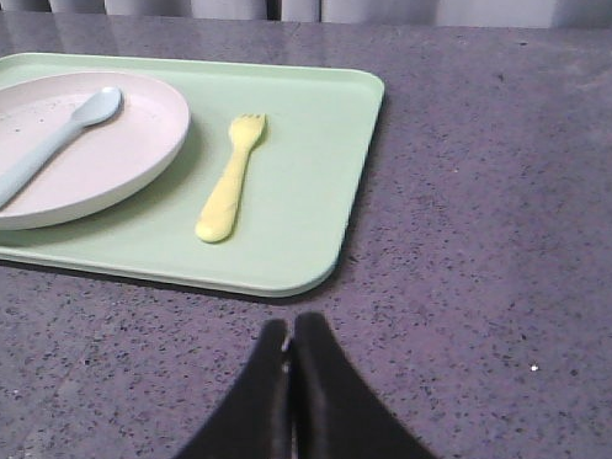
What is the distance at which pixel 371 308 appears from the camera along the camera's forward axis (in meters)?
0.33

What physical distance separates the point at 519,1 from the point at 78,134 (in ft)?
1.41

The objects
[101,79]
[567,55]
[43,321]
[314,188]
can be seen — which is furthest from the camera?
[567,55]

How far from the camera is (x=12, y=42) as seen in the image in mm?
633

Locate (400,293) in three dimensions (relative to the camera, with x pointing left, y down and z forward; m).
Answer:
(-0.051, 0.034, 0.333)

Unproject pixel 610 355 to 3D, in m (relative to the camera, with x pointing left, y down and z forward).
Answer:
(-0.144, 0.059, 0.297)

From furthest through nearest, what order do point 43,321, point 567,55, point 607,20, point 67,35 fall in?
point 67,35 > point 607,20 > point 567,55 > point 43,321

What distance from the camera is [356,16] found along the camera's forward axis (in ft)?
2.07

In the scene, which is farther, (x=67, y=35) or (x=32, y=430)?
(x=67, y=35)

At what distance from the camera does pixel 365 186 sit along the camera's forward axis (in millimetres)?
409

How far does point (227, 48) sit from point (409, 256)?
339 millimetres

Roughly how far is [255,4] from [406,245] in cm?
40.4

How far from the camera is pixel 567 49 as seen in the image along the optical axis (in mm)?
553

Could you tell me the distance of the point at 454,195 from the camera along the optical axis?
1.301 feet

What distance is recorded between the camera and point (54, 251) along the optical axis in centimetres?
36.5

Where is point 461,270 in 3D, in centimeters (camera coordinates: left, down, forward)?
(-8.7, 2.3, 34.4)

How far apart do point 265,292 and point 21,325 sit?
0.13 meters

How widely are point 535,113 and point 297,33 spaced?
0.854 feet

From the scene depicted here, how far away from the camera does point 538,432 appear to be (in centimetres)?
26.9

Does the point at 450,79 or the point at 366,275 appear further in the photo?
the point at 450,79

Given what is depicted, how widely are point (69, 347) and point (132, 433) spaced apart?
65 millimetres

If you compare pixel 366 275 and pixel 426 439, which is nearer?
pixel 426 439

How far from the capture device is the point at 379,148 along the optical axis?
1.459 ft
